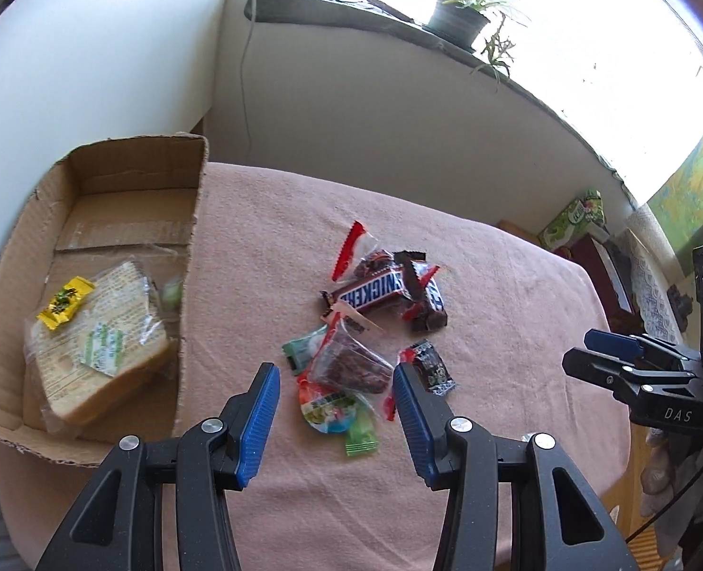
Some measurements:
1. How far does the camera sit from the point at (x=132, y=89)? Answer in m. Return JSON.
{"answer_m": 0.239}
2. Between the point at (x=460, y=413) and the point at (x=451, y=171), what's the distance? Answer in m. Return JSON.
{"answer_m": 0.727}
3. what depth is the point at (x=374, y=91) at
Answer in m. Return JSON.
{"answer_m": 0.567}
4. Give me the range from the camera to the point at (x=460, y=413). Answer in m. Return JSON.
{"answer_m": 0.222}
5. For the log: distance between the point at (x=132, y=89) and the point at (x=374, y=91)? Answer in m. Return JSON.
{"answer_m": 0.510}
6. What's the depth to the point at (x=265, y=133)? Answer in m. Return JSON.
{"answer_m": 0.644}
